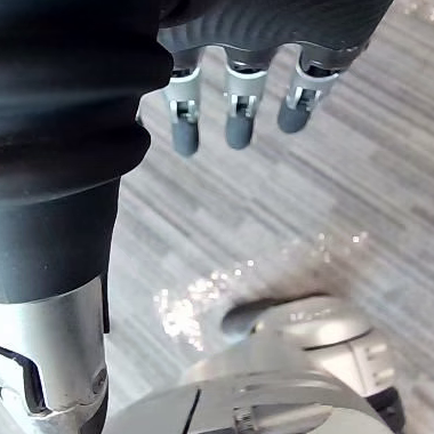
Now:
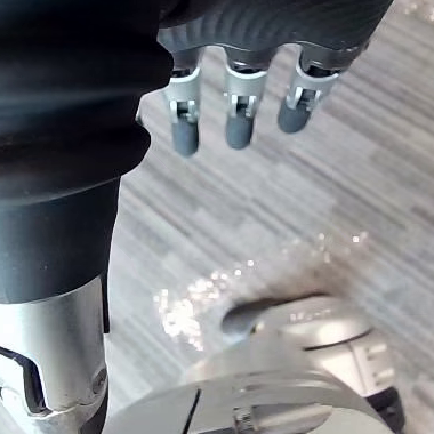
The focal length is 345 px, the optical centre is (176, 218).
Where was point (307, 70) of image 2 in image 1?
on the gripper
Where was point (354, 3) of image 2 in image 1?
on the gripper
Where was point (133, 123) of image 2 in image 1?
on the gripper
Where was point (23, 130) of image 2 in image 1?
on the gripper
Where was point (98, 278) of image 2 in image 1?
on the gripper
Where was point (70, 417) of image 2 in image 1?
on the gripper
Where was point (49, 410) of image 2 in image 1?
on the gripper
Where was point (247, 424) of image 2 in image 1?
on the gripper
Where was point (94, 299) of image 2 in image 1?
on the gripper
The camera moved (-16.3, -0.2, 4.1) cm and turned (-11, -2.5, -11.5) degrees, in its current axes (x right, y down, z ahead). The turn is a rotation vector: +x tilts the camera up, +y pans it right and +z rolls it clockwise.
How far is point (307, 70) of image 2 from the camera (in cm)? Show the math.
In image 1: it moves with the camera, so can't triangulate
Depth ≈ 15.2 cm
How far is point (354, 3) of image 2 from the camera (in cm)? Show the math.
In image 1: it moves with the camera, so can't triangulate
Depth ≈ 10.2 cm
